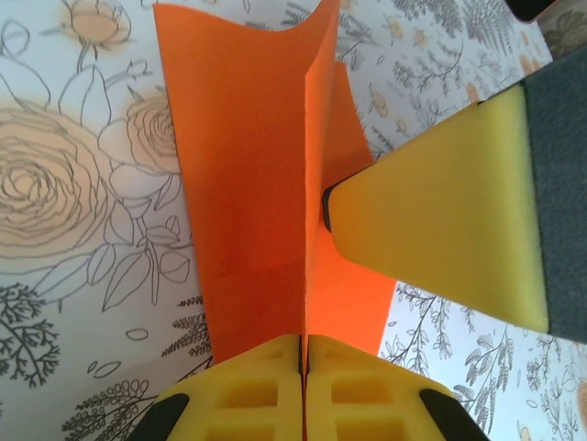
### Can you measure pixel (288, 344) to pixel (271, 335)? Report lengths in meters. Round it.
0.03

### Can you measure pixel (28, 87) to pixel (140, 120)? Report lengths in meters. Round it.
0.03

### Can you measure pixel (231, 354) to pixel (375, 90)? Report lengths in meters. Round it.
0.15

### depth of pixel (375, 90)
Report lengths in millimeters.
193

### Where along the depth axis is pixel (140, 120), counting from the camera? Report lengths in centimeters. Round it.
11

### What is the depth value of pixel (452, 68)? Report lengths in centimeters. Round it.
26

